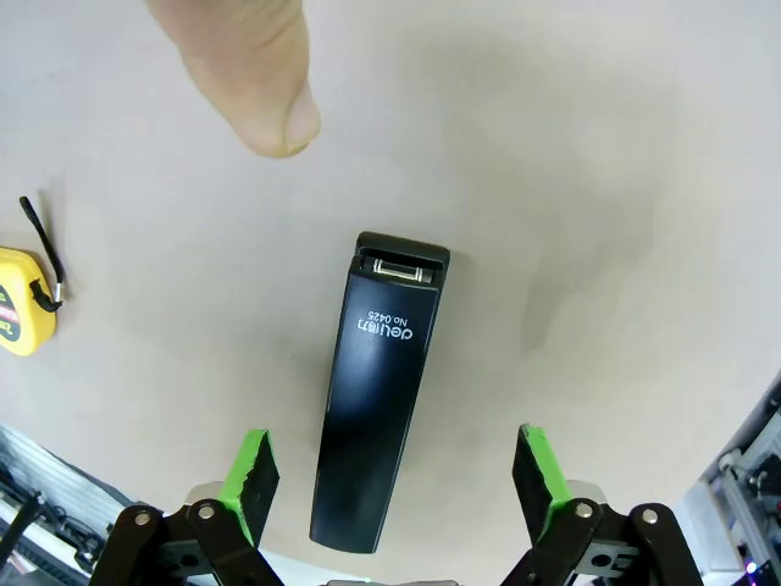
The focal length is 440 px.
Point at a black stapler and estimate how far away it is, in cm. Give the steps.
Position in the image: (380, 403)
Opposite edges: (329, 383), (414, 404)
Size in pixels = √((414 - 329)² + (404 - 383)²) = 88 px
Physical size ≈ 2.7 cm
Distance from the camera = focal length × physical size / size in pixels = 440 × 2.7 / 88 = 13.5 cm
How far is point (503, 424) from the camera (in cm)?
18.7
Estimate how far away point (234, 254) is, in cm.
16.4
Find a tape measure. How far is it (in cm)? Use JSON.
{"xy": [21, 319], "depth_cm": 17.0}
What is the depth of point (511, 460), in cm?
19.7
